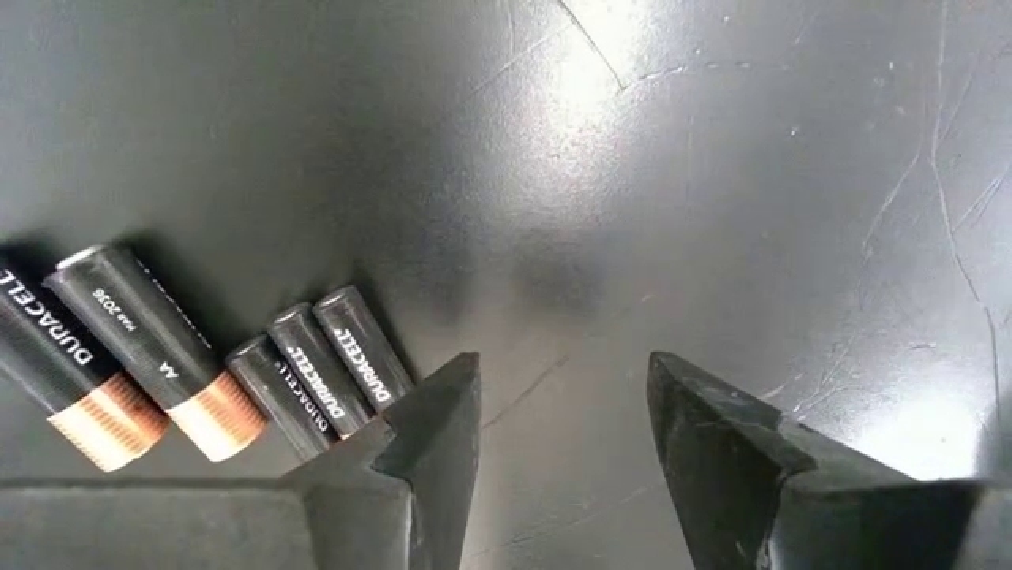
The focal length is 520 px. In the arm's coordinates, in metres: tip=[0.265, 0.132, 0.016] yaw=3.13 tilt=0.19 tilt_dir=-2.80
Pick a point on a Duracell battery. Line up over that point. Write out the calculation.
Duracell battery: at (103, 284)
Going straight down, the gripper lands at: (538, 336)
Offset right in the image ≈ -0.089 m
Offset up in the image ≈ 0.021 m
Image right, in the arm's axes = (cos(yaw), sin(yaw)) = (cos(3.13), sin(3.13)) = (-1.000, 0.012)
Image up, in the arm's axes = (-sin(yaw), cos(yaw)) = (-0.012, -1.000)
Move = offset right * image right + offset up * image up = -0.089 * (-1.000, 0.012) + 0.021 * (-0.012, -1.000) = (0.089, -0.022) m
New position = tip + move = (0.265, 0.132) + (0.089, -0.022) = (0.354, 0.110) m
Length of the move = sqrt(0.089^2 + (-0.022)^2) = 0.092 m
Already lined up (within 0.02 m)? 0.092 >= 0.02, so no
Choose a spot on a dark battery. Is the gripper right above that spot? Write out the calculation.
Dark battery: at (353, 331)
Going straight down, the gripper lands at: (538, 336)
Offset right in the image ≈ -0.044 m
Offset up in the image ≈ 0.007 m
Image right, in the arm's axes = (cos(yaw), sin(yaw)) = (cos(3.13), sin(3.13)) = (-1.000, 0.012)
Image up, in the arm's axes = (-sin(yaw), cos(yaw)) = (-0.012, -1.000)
Move = offset right * image right + offset up * image up = -0.044 * (-1.000, 0.012) + 0.007 * (-0.012, -1.000) = (0.044, -0.008) m
New position = tip + move = (0.265, 0.132) + (0.044, -0.008) = (0.309, 0.124) m
Length of the move = sqrt(0.044^2 + (-0.008)^2) = 0.045 m
Lined up (within 0.02 m)? 0.045 >= 0.02, so no
